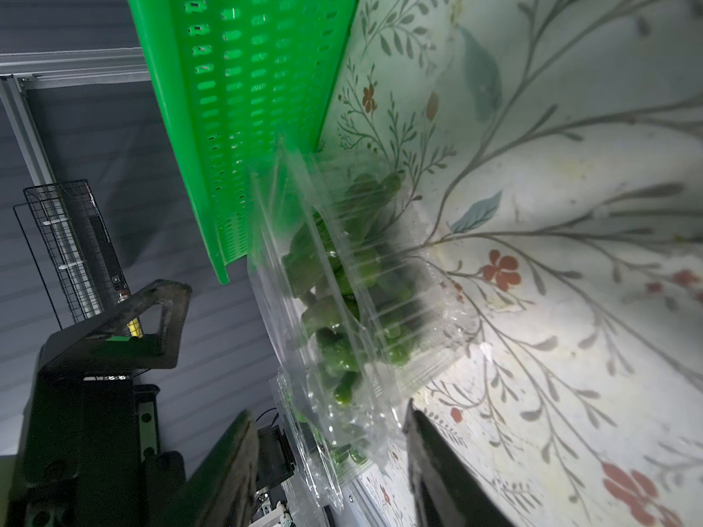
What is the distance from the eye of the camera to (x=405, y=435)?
11.4 cm

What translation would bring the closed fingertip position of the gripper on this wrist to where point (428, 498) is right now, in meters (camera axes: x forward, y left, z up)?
(-0.015, -0.026, -0.009)

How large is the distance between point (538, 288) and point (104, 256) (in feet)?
2.24

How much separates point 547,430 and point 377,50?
0.17 metres

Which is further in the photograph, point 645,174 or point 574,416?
point 574,416

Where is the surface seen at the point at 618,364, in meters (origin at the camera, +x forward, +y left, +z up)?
(0.094, -0.080, -0.028)

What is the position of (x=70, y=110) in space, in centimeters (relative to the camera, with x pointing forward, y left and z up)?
(58.4, 59.5, 30.2)

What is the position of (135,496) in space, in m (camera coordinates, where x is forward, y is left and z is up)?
(0.142, 0.108, -0.108)

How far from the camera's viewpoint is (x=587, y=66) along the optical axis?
0.261ft

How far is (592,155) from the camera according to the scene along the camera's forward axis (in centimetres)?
8.4

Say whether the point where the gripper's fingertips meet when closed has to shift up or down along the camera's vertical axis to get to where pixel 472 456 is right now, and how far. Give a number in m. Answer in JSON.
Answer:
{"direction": "down", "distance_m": 0.051}

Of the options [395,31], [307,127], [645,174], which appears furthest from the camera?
[307,127]

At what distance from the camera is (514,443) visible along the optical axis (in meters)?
0.14

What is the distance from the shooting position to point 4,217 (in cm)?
55.3

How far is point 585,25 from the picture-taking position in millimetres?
77

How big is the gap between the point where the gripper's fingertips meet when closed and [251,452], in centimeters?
2.8

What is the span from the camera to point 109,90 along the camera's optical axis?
61.0 centimetres

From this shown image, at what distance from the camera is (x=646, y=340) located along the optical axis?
0.09m

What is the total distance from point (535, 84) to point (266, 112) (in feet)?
0.44

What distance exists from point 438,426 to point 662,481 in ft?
0.37

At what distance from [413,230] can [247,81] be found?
0.358ft

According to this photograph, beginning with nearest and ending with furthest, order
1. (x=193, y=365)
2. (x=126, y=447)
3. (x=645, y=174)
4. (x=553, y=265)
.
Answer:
(x=645, y=174) → (x=553, y=265) → (x=126, y=447) → (x=193, y=365)

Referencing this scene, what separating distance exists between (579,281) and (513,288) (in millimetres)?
23

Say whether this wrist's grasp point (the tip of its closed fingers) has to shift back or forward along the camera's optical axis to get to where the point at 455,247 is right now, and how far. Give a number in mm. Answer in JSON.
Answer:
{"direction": "forward", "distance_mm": 41}

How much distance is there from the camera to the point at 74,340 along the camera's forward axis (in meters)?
0.15

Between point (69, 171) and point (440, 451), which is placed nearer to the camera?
point (440, 451)
